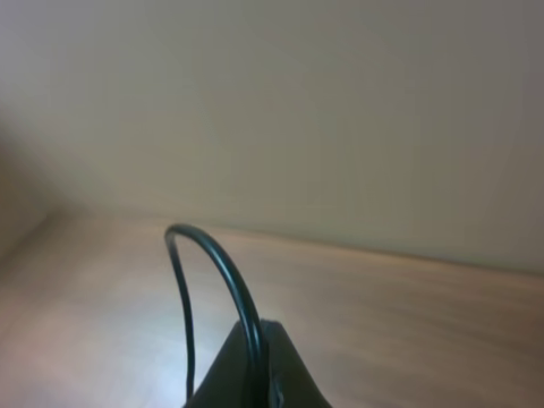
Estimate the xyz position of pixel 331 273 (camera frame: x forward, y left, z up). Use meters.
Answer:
(0.608, -0.097, -0.115)

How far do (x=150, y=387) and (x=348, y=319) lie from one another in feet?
1.04

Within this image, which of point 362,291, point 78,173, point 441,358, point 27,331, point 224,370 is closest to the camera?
point 224,370

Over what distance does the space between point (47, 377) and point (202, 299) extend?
0.30 metres

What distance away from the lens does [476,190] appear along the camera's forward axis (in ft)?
1.55

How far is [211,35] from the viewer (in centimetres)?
47.3

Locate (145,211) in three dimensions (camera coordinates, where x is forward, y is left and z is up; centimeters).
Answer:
(88.3, 30.7, -1.8)

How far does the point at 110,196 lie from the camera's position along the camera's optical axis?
0.90 m

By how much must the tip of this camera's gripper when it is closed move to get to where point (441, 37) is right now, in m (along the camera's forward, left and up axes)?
(0.273, -0.172, 0.200)

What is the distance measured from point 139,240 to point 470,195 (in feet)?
2.15

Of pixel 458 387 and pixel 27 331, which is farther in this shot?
pixel 27 331

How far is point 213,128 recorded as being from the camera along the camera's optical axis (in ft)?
1.93

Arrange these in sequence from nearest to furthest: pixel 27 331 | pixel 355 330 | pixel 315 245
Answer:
pixel 355 330, pixel 315 245, pixel 27 331

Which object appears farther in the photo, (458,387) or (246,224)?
(246,224)

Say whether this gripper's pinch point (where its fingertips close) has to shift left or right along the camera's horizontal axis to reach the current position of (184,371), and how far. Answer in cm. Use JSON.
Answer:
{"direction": "left", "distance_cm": 13.1}

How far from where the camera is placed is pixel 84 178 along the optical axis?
0.90 m

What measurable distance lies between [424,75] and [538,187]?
0.19 metres

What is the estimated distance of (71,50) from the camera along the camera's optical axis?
0.59 metres

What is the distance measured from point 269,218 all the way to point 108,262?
382 mm

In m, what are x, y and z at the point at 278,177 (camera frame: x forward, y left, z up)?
(0.607, -0.010, 0.044)

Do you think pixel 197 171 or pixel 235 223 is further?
pixel 235 223

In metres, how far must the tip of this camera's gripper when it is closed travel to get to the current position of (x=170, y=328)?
0.58

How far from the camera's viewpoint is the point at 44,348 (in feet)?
2.19

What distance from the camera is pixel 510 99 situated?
0.38 meters

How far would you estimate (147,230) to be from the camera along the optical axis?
0.84 m

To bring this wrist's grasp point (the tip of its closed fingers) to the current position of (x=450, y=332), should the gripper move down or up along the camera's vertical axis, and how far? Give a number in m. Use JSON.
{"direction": "down", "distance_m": 0.134}

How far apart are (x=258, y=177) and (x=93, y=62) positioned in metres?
0.33
